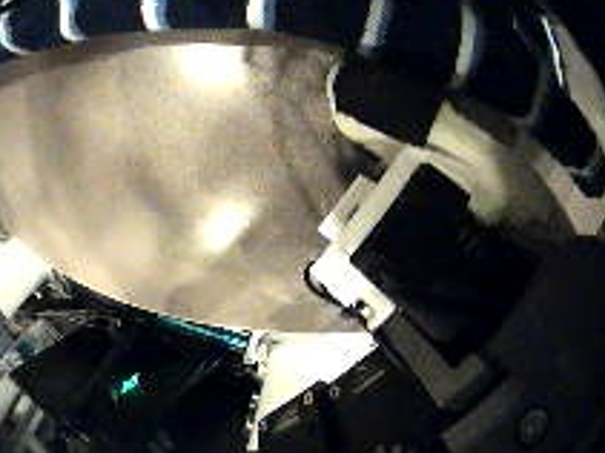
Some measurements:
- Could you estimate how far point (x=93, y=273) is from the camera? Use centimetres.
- about 10.8 centimetres
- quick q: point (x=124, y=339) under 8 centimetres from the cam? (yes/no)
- no
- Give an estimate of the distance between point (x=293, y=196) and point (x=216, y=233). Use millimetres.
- about 37 millimetres
